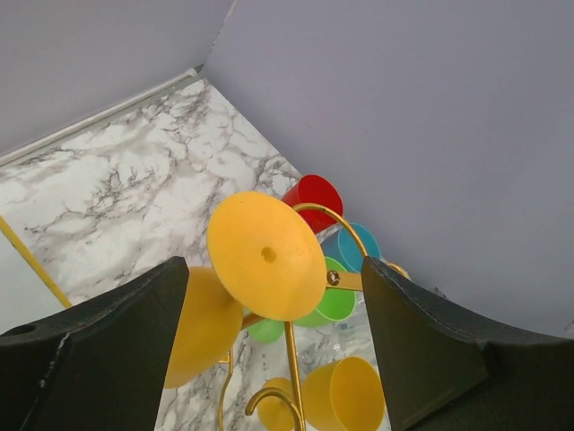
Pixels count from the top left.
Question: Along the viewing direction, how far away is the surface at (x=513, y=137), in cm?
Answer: About 58.5 centimetres.

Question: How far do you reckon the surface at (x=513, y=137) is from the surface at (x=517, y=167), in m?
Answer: About 0.057 metres, straight-line.

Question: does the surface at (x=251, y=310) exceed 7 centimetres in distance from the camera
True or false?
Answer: True

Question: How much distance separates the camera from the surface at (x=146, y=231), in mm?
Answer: Looks like 517 millimetres.

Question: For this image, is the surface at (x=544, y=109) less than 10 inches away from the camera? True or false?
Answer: False

